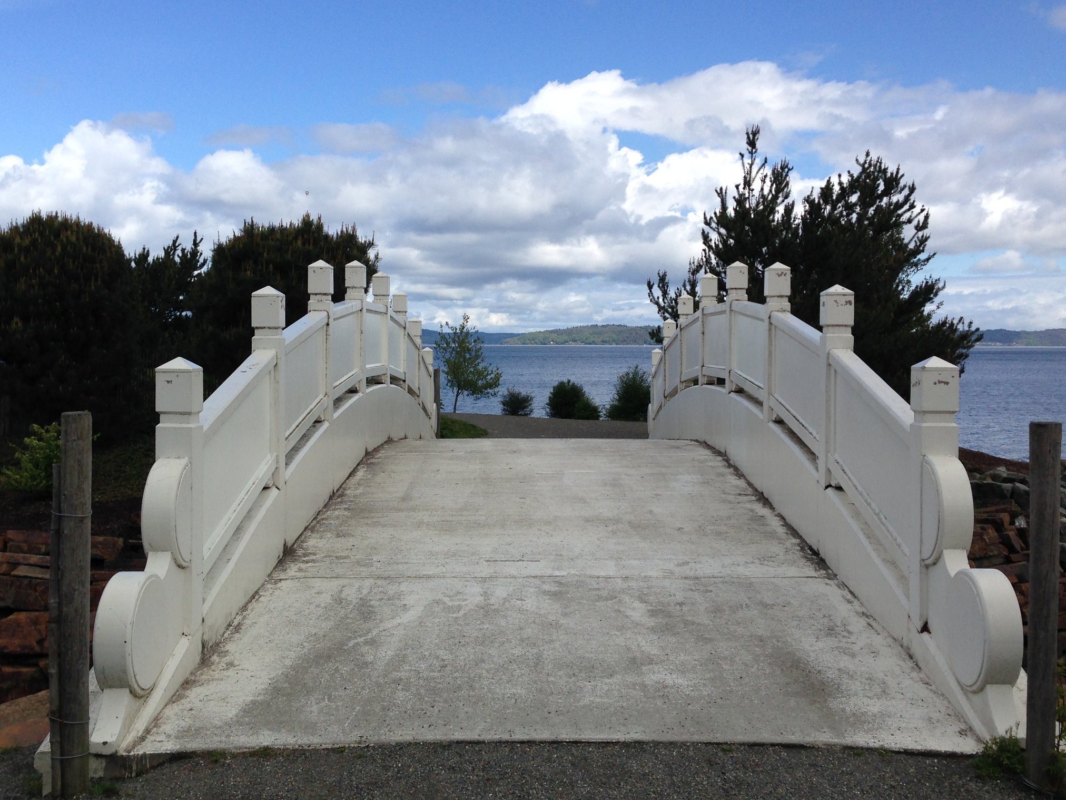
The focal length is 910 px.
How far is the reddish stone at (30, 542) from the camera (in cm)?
727.3
